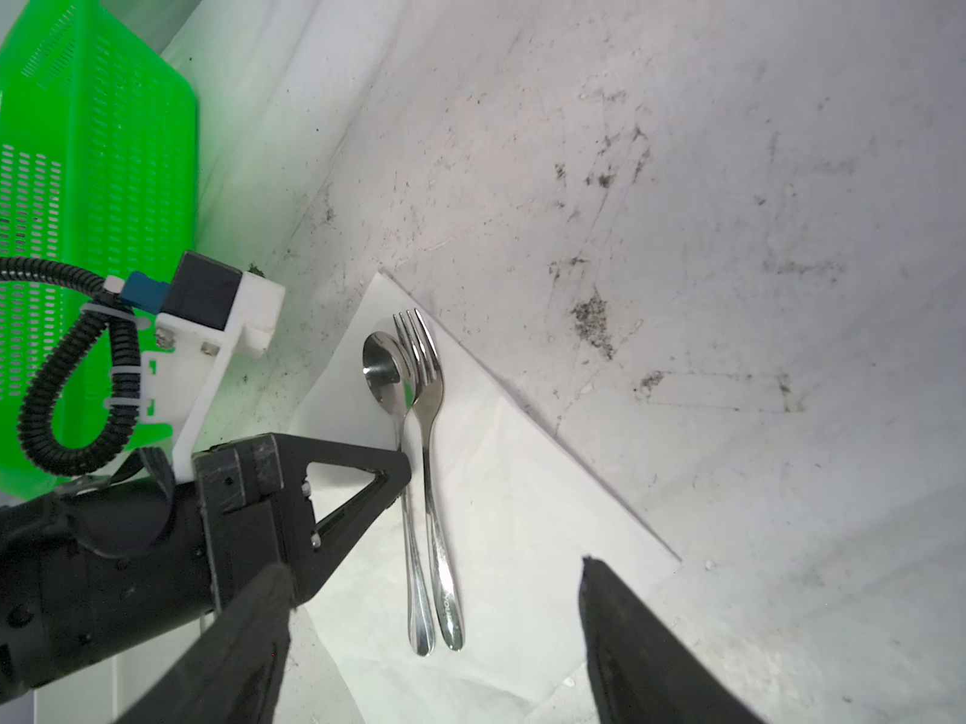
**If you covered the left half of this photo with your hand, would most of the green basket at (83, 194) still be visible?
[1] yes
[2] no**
[2] no

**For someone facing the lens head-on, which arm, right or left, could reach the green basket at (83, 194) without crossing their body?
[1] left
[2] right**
[2] right

